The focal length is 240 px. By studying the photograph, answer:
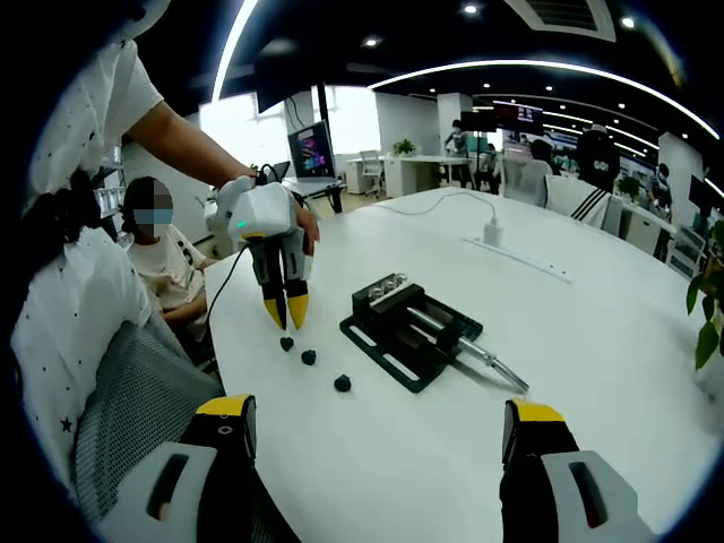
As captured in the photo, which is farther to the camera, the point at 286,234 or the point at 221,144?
the point at 221,144

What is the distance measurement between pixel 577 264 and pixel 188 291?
1273 mm

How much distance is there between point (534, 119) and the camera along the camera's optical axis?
1.700m

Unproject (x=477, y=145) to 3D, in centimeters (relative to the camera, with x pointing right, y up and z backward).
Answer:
(160.9, 215.0, -293.4)

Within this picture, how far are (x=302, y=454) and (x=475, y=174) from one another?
4.271m

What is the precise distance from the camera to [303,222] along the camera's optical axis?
0.307 metres

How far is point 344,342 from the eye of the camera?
0.314 metres

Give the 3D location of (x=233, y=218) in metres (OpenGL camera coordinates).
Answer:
(-0.156, 0.077, -0.231)

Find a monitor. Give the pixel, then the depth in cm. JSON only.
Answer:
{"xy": [308, 147], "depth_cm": 82.8}

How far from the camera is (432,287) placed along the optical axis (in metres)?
0.400

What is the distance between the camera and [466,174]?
3.669 metres

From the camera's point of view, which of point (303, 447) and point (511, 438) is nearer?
point (511, 438)

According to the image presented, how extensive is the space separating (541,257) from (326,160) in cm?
77.0

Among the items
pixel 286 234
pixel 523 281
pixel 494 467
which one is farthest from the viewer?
pixel 523 281

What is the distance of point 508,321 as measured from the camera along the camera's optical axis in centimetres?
31.1

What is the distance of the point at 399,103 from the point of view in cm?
423.1

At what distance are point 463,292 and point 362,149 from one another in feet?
16.034

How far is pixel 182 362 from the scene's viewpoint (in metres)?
0.222
